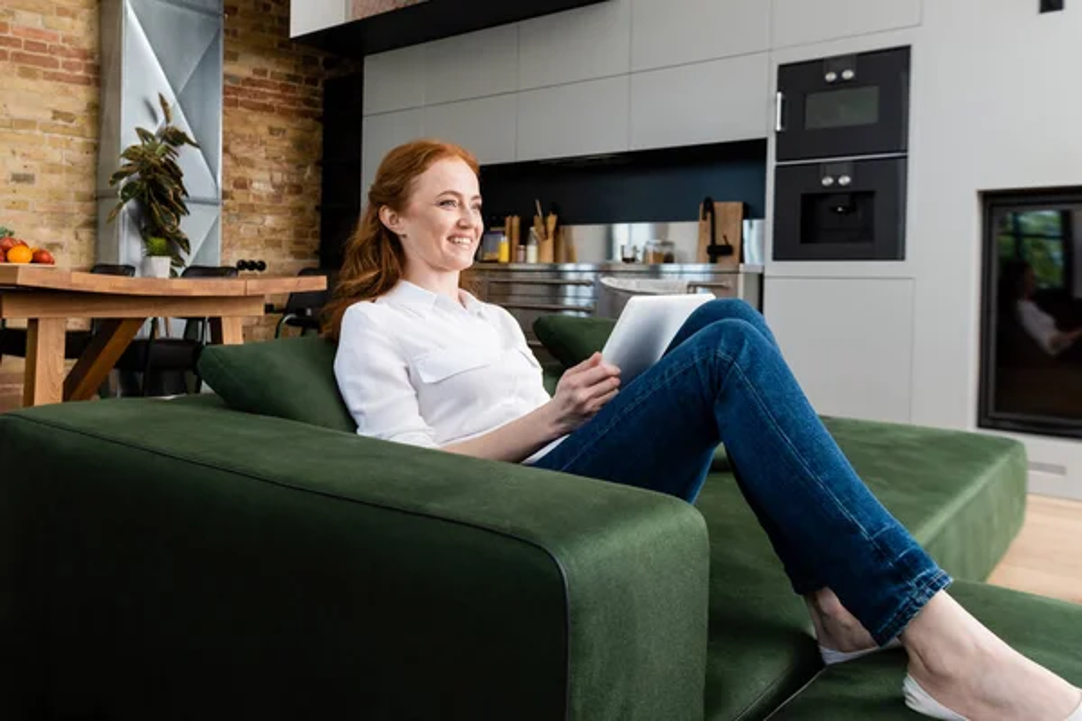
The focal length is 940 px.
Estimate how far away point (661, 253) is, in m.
5.230
